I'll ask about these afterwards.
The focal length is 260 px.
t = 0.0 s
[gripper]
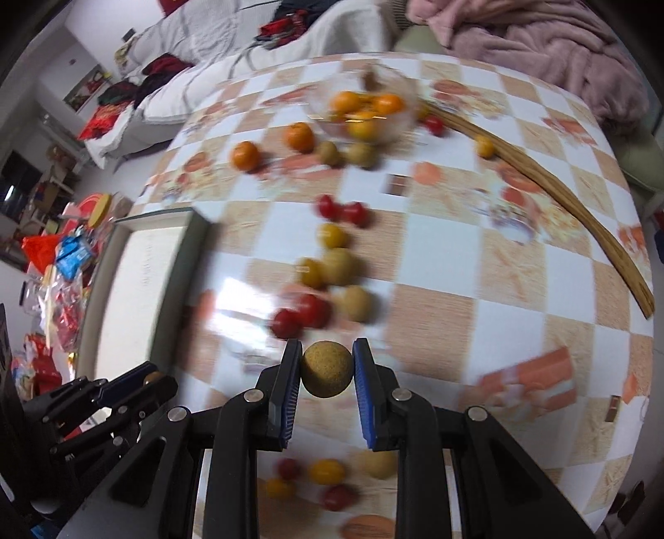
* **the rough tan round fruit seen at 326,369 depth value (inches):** 4.2
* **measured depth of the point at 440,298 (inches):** 7.0
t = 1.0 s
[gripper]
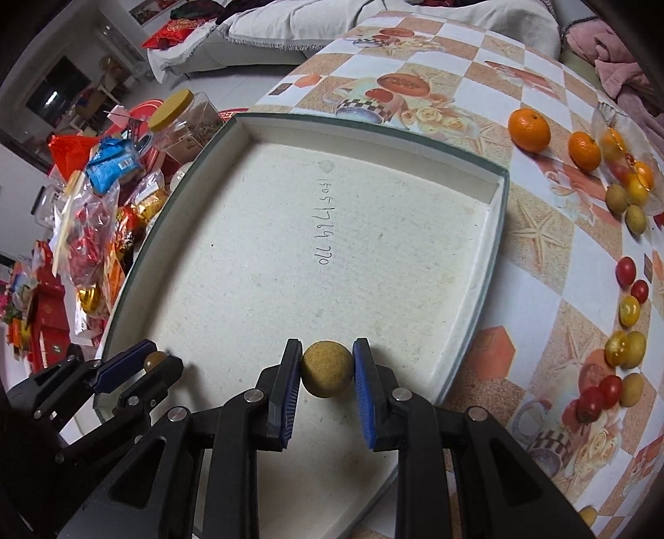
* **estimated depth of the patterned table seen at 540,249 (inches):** 4.8
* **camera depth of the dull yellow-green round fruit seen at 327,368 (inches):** 4.1
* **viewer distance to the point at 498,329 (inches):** 4.8
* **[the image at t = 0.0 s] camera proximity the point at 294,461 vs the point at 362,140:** point at 294,461
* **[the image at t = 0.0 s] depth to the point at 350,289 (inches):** 7.0
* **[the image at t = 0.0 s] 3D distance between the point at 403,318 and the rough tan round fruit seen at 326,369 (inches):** 3.7
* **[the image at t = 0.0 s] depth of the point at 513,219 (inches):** 7.0
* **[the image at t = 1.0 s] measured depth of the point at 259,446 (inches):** 2.5
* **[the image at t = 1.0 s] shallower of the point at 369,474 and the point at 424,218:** point at 369,474
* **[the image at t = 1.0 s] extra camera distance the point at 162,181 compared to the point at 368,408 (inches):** 14.4
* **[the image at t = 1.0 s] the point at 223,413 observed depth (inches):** 2.6
